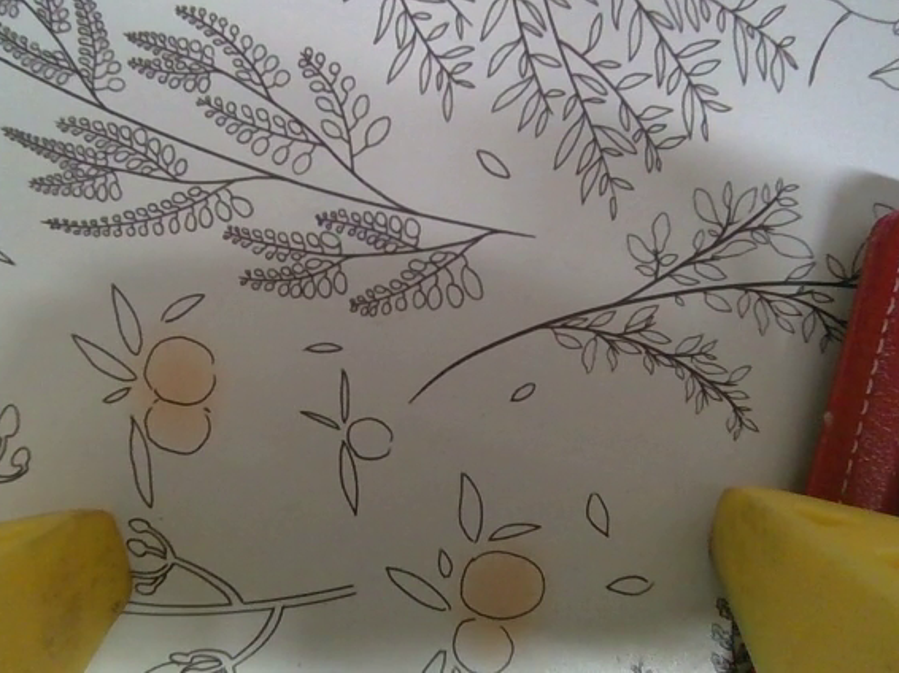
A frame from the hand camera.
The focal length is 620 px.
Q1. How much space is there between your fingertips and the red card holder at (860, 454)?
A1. approx. 65 mm

